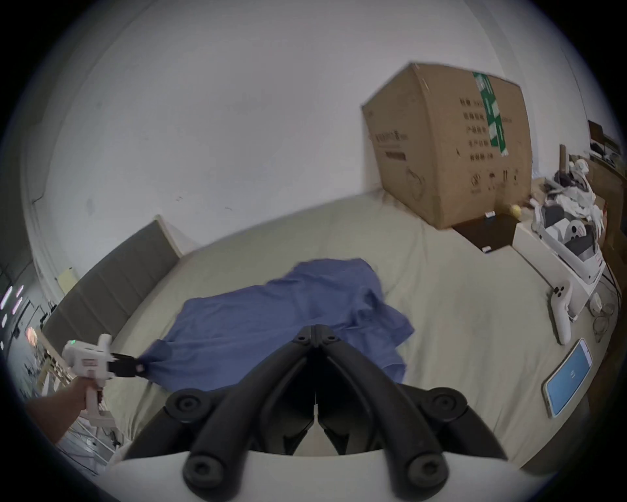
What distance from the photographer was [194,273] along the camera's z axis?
2.633 feet

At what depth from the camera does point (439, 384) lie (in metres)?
0.176

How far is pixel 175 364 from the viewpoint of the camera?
33.2 centimetres

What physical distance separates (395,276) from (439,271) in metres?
0.106

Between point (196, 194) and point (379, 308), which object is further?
point (196, 194)

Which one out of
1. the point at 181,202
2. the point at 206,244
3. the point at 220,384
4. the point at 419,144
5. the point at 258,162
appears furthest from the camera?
the point at 206,244

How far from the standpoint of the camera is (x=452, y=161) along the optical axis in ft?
1.227

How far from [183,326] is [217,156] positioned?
92.9 cm

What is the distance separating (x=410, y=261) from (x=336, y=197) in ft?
2.390

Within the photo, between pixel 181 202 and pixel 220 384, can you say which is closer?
pixel 220 384

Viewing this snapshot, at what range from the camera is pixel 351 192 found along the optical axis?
1.033 m

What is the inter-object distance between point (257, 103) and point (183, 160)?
58.7 cm

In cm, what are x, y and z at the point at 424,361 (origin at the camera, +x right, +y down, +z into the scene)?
(16.8, 16.8, 21.7)

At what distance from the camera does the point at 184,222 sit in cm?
110.7

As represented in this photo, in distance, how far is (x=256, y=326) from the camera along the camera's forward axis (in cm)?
39.3

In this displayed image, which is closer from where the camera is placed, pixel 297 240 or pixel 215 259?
pixel 297 240

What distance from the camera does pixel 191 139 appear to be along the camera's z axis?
836 millimetres

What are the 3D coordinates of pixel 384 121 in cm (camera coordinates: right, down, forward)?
(29.5, -54.1, 61.4)

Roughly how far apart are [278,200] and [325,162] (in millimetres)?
345

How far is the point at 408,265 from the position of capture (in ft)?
1.329

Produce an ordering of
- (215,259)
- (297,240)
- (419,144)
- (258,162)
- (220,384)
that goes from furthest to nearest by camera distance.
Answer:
(258,162)
(215,259)
(297,240)
(419,144)
(220,384)

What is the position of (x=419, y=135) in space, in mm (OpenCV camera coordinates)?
(310, -339, 417)

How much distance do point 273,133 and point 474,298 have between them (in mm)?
1087
